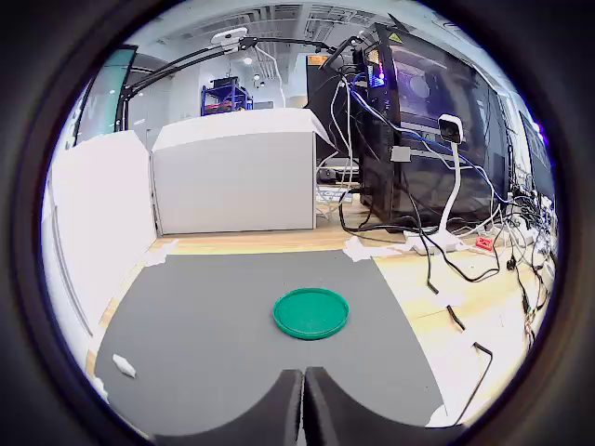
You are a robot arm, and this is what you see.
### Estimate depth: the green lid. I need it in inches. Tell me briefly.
I'd estimate 11.2 in.

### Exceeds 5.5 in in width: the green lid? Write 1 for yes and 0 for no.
0

